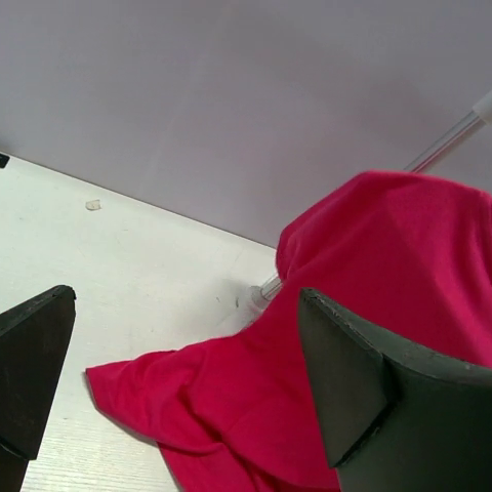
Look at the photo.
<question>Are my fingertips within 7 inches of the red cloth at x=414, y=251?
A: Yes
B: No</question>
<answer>B</answer>
